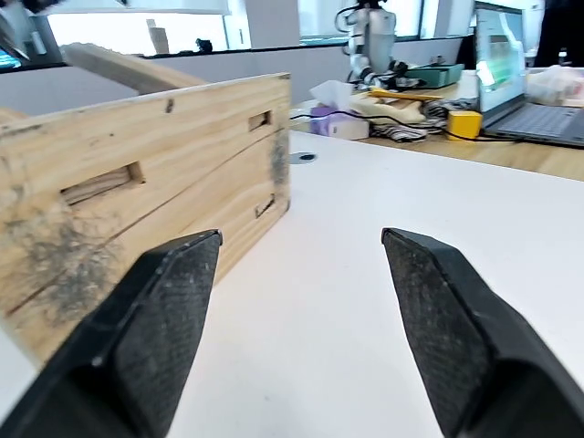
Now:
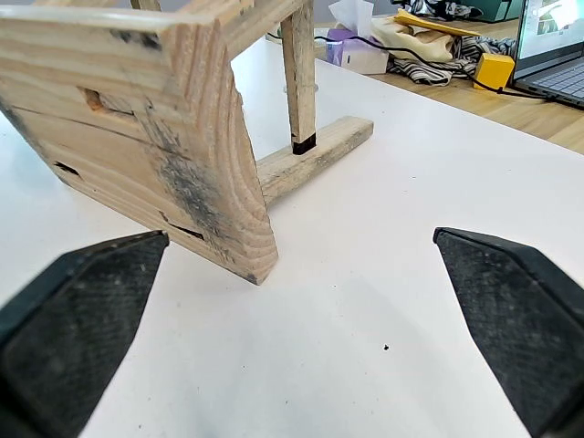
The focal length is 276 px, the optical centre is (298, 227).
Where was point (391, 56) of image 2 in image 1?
[371, 123]
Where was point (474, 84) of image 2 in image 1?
[449, 136]
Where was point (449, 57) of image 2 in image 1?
[422, 118]
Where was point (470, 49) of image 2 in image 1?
[435, 110]
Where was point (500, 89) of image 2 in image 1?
[475, 138]
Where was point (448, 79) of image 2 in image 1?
[426, 136]
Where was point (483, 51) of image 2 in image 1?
[448, 110]
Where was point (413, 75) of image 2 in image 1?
[394, 136]
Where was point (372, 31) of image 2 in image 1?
[351, 105]
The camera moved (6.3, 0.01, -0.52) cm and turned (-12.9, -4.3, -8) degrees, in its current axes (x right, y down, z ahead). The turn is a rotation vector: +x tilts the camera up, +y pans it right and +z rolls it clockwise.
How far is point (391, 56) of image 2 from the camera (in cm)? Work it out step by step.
In image 1: (371, 123)
Lens distortion: small
With the camera's turn undone = (371, 123) rotated by (12.9, 4.3, 8) degrees = (425, 55)
Disparity in x = 425 − 391 = 34 px
Pixels from centre = 425 − 298 = 127 px
Depth = (focal length × move right − pixels from centre × move ahead) ÷ disparity = (276 × 6.3 − 127 × (-0.52)) ÷ 34 = (1738.8 − (-66.04)) ÷ 34 = 1804.84 ÷ 34 = 53.1 cm
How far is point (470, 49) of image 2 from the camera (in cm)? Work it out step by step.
In image 1: (435, 110)
Lens distortion: small
With the camera's turn undone = (435, 110) rotated by (12.9, 4.3, 8) degrees = (505, 46)
Disparity in x = 505 − 470 = 35 px
Pixels from centre = 505 − 298 = 207 px
Depth = (focal length × move right − pixels from centre × move ahead) ÷ disparity = (276 × 6.3 − 207 × (-0.52)) ÷ 35 = (1738.8 − (-107.64)) ÷ 35 = 1846.44 ÷ 35 = 52.8 cm
